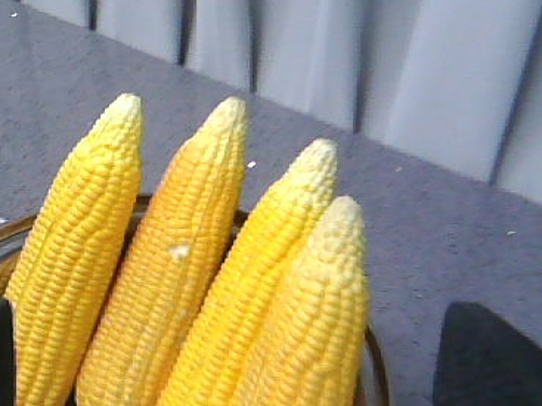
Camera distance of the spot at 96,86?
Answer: 74.2 cm
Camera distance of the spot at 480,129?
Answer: 62.8 cm
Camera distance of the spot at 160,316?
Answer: 36.4 cm
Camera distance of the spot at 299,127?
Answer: 70.8 cm
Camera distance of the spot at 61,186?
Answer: 35.6 cm
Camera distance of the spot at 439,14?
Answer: 58.8 cm
